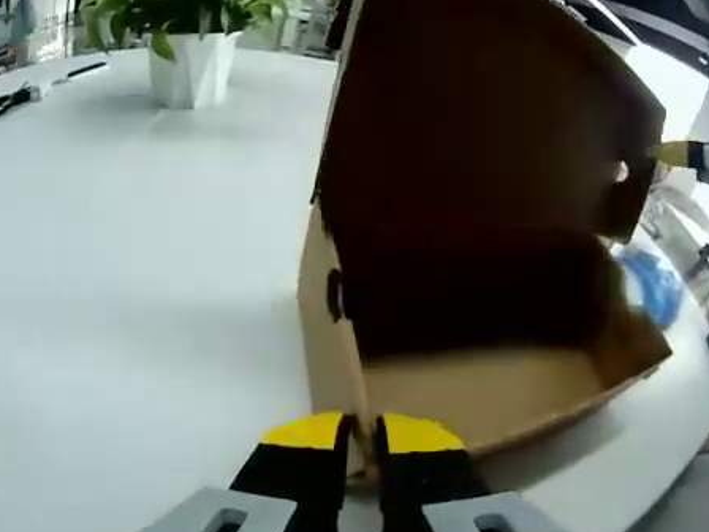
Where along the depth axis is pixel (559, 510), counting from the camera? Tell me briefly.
Depth: 167mm.
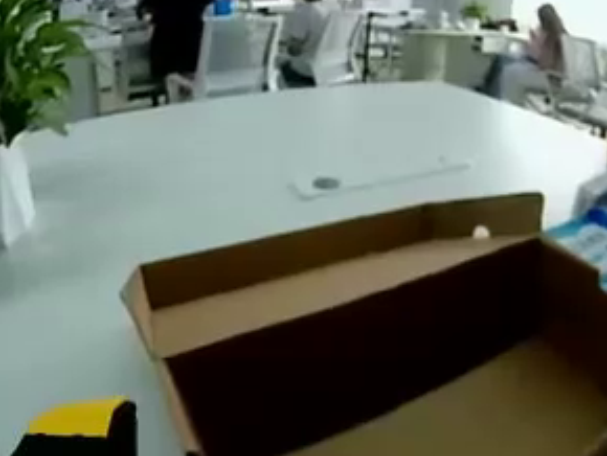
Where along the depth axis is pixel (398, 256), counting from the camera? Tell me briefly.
Depth: 388mm.
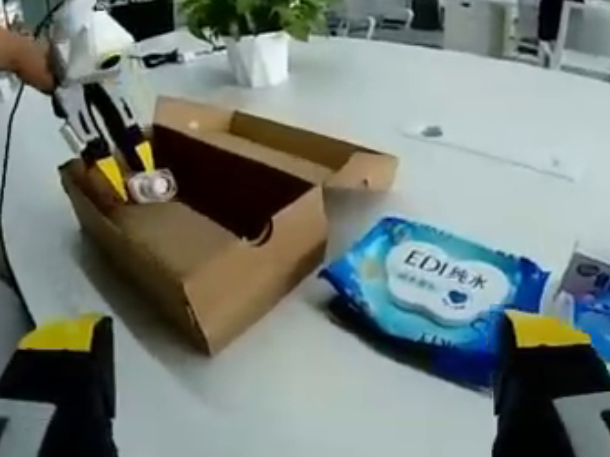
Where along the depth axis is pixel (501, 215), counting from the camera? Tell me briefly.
Depth: 416mm.
